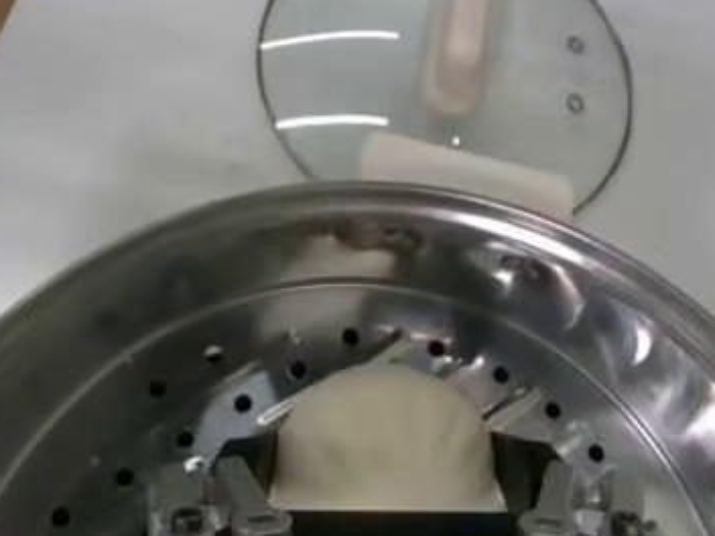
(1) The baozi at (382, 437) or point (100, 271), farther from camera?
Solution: the baozi at (382, 437)
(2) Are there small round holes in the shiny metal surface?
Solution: Yes, there are.
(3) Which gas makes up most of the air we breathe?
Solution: Nitrogen.
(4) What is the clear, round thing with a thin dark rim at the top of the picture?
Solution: It looks like a glass pot lid.
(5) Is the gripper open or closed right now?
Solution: The gripper looks closed around a pale, rounded object.
